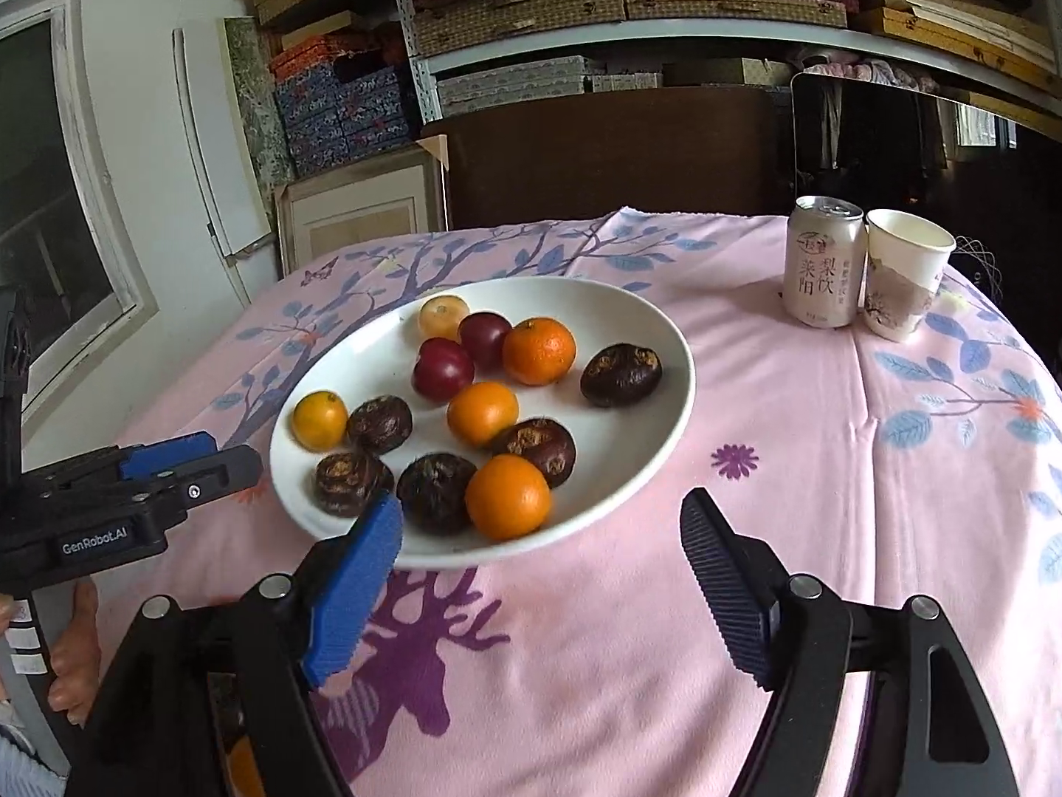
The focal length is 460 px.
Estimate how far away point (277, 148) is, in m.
1.241
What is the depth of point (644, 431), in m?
0.229
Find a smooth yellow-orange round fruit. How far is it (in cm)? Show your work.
Pixel: (509, 501)
Edges: (470, 515), (544, 478)
Span in pixels = √((544 − 470)² + (515 − 478)²) = 83 px
Physical span ≈ 3.5 cm
Distance = focal length × physical span ÷ span in pixels = 460 × 3.5 ÷ 83 = 19.4 cm
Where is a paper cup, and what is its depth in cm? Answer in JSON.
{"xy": [911, 248], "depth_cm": 21.8}
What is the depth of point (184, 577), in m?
0.199
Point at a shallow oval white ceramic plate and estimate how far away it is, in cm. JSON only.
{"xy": [623, 445], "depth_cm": 23.2}
